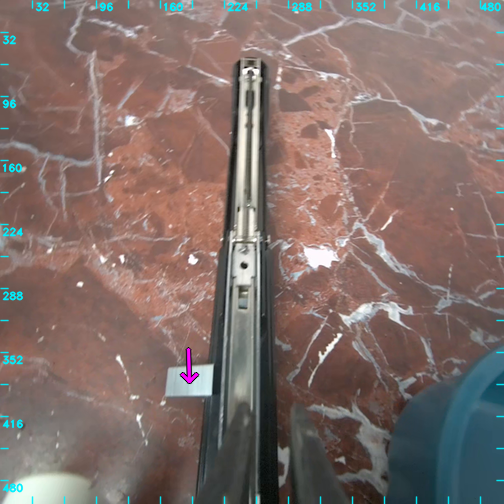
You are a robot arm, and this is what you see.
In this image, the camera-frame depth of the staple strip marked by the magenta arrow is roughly 139mm.
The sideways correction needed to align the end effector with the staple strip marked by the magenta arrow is 36mm left.
